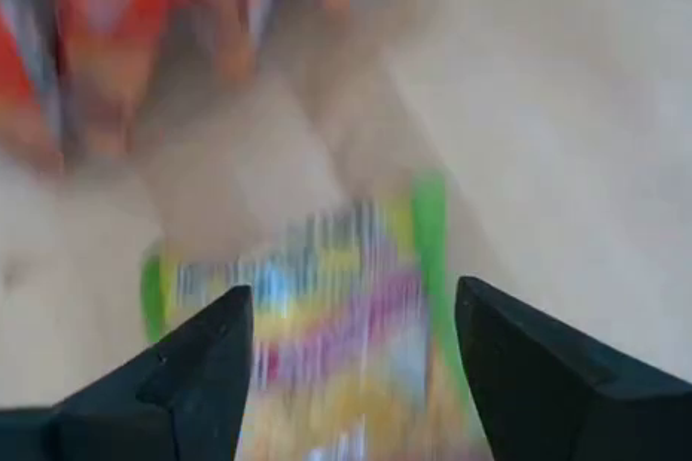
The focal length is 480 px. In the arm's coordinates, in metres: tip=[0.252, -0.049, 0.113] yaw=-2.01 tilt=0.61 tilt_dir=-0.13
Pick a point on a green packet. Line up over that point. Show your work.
Green packet: pixel (317, 341)
Where the gripper would land: (368, 318)
Error right in the image ≈ -0.016 m
Error up in the image ≈ -0.008 m
Image right, in the arm's axes = (cos(yaw), sin(yaw)) = (cos(-2.01), sin(-2.01)) = (-0.425, -0.905)
Image up, in the arm's axes = (-sin(yaw), cos(yaw)) = (0.905, -0.425)
Move = error right · image right + error up · image up = -0.016 · (-0.425, -0.905) + (-0.008) · (0.905, -0.425) = (0.000, 0.018) m
Goal = tip + move = (0.252, -0.049) + (0.000, 0.018) = (0.252, -0.031) m
Distance to move = √(0.000² + 0.018²) = 0.018 m
Lined up before the move (within 0.02 m)? 0.018 < 0.02, so yes
